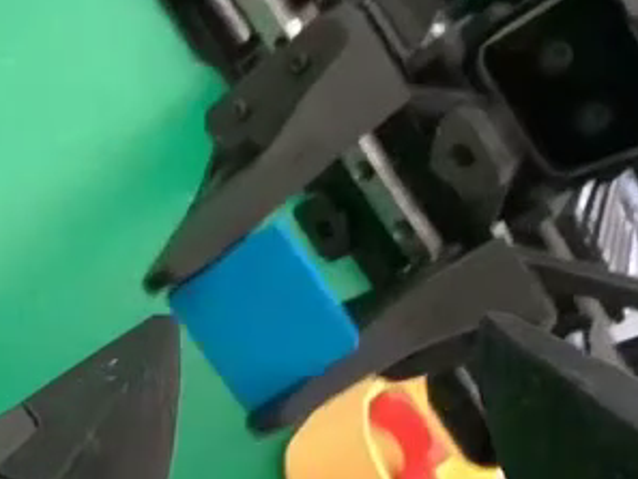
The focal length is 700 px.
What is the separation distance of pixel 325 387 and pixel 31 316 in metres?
0.227

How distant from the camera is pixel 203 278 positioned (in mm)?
148

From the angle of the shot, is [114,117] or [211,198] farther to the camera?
[114,117]

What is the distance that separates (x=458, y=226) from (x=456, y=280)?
29 millimetres

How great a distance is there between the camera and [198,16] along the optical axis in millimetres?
208

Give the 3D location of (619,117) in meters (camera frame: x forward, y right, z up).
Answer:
(0.185, 0.077, 0.032)

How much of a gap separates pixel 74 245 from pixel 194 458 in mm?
133

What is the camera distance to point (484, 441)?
22.1 centimetres

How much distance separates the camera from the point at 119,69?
0.464m

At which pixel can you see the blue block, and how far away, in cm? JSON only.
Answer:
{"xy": [261, 316], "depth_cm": 14.8}

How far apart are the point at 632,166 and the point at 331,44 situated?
86 mm

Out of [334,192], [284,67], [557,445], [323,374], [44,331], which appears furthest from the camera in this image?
[44,331]

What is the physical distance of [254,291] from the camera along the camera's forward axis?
5.80 inches

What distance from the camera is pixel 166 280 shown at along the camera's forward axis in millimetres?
148

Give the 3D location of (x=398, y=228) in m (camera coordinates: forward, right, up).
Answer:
(0.203, 0.022, 0.003)

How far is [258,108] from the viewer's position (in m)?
0.184

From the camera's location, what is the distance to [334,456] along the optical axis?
0.392 metres

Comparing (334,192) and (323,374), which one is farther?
(334,192)
